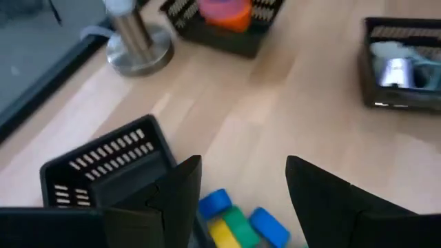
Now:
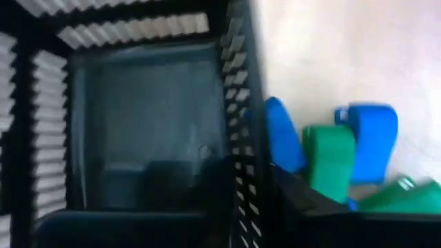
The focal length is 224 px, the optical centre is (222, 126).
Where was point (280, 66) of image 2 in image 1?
[251, 172]
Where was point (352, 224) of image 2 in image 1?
on the gripper
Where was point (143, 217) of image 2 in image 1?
on the gripper
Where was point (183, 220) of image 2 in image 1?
on the gripper
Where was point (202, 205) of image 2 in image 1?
on the gripper
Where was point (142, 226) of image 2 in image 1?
on the gripper
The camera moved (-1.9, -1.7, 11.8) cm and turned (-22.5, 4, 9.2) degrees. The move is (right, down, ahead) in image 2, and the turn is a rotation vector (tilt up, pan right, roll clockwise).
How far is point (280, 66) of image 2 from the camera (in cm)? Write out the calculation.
Same point in image 1: (251, 172)
Lens distortion: small
Corrected for the turn = (251, 172) rotated by (22.5, -4, -9.2) degrees = (235, 79)
Parallax in x = 235 − 280 = -45 px
Pixels from centre = 235 − 222 = 13 px
Depth = (focal length × move right − pixels from centre × move ahead) / parallax = (224 × (-1.9) − 13 × 11.8) / (-45) = (-425.6 − 153.4) / (-45) = -579 / (-45) = 12.9 cm
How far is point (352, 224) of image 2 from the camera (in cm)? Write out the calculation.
Same point in image 1: it moves with the camera, so can't triangulate
Depth ≈ 3.7 cm
